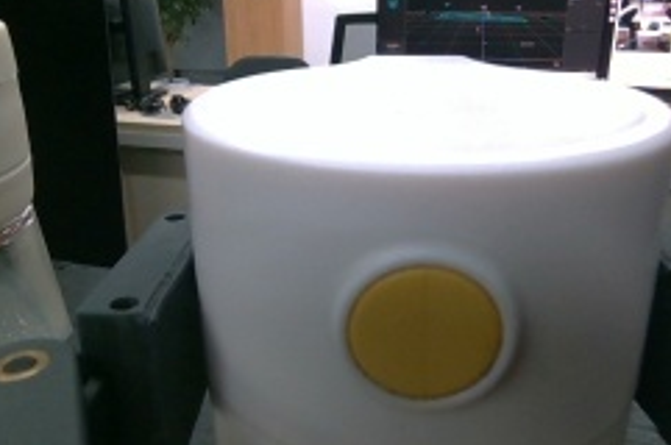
Does the round yellow button @ 424,329 surpass 3 cm in width? (yes/no) Answer: No
